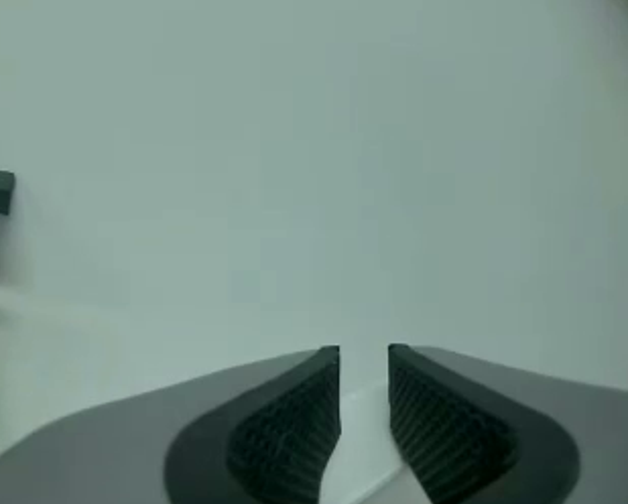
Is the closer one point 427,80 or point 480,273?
point 427,80

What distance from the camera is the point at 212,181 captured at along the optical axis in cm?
34.9

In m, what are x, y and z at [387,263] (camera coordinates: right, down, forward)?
(0.104, 0.018, 0.433)

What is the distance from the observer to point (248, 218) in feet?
1.21

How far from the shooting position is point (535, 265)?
54.6cm

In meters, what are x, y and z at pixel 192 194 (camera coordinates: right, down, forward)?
(-0.143, -0.064, 0.346)

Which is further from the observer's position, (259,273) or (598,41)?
(598,41)

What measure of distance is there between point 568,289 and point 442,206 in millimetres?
478

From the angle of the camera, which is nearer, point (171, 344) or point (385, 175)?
point (171, 344)

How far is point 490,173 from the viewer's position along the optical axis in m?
0.47

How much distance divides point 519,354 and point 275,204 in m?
0.59

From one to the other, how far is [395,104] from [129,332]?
0.46 meters

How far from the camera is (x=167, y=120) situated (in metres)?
0.32

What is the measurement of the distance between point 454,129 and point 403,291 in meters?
0.28

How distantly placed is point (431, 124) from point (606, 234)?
720 millimetres

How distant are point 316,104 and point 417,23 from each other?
0.24 meters

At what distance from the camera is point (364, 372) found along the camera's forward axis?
44.8cm

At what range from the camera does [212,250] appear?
363 mm

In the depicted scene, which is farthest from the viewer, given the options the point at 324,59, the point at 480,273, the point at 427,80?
the point at 480,273

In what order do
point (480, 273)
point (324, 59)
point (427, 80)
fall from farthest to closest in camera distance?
point (480, 273)
point (427, 80)
point (324, 59)

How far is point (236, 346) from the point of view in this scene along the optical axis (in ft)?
1.27

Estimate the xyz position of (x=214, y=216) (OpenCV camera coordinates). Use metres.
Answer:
(-0.118, -0.040, 0.357)

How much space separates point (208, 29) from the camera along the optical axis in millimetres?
314
